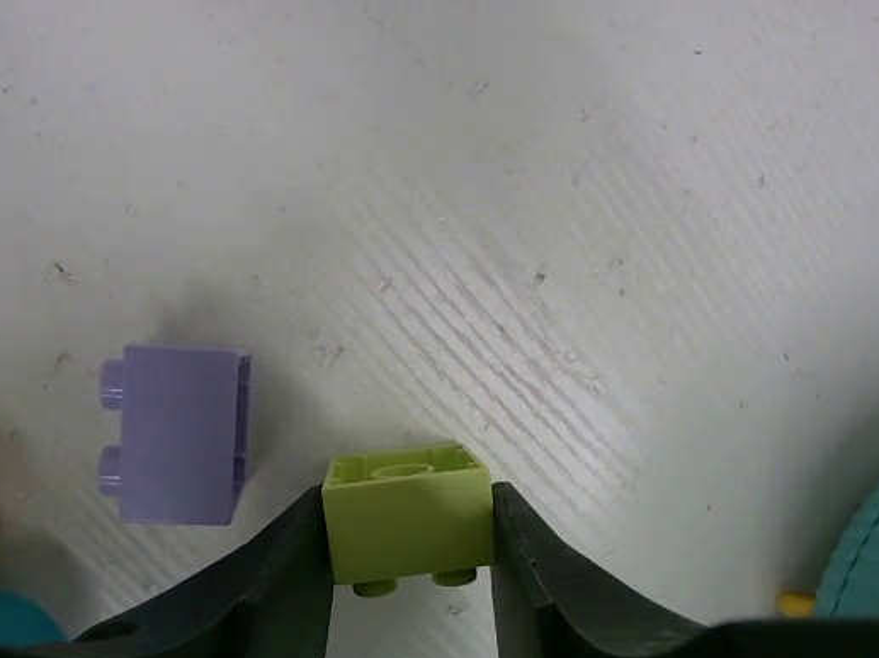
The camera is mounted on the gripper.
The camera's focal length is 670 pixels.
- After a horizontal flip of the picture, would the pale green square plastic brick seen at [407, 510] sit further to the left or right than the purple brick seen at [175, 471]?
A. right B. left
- B
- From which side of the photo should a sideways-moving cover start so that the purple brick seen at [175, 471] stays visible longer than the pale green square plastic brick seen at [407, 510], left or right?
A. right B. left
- A
